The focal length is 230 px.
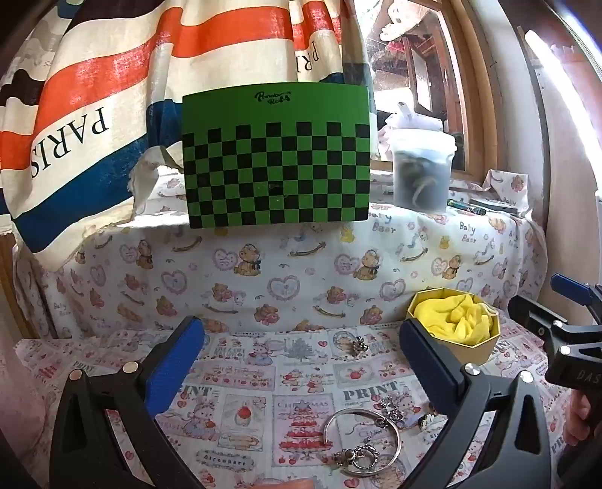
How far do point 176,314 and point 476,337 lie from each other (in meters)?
0.338

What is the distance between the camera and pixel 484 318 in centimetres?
16.7

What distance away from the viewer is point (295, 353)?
9.16 inches

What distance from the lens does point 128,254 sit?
227 mm

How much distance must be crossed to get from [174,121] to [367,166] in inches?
8.95

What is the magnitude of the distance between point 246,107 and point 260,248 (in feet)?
0.454

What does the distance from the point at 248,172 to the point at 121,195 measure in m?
0.170

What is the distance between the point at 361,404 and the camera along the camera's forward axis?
0.164 metres

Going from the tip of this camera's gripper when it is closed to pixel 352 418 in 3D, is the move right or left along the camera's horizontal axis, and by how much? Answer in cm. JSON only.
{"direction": "right", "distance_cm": 4.4}

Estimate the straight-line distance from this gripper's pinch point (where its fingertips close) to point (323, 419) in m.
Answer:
0.108

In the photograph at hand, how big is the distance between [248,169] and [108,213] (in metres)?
0.207

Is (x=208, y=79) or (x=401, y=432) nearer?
(x=401, y=432)

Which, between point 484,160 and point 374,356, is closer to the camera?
point 374,356

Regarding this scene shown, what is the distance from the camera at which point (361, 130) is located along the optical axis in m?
0.180

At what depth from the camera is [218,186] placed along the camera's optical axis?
0.626 feet

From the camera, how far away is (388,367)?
0.666ft

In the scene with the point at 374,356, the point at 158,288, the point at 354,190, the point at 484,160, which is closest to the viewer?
the point at 354,190

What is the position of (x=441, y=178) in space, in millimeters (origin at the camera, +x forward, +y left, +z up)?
(238, -176, 91)

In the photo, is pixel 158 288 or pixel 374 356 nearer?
pixel 374 356

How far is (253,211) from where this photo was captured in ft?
0.664

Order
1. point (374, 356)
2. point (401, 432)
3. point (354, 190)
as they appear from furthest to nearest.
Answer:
1. point (374, 356)
2. point (354, 190)
3. point (401, 432)

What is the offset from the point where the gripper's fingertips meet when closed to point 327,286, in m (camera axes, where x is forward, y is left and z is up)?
(0.126, -0.031, -0.004)

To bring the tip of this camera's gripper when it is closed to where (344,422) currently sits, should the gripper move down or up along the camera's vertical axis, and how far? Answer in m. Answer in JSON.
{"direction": "down", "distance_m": 0.105}

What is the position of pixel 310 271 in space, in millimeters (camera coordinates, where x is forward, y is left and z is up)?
(250, -11, -21)

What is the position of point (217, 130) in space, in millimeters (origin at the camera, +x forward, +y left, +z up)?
(172, 71, 105)

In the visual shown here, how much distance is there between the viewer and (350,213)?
209 millimetres

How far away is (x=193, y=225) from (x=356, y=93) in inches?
7.66
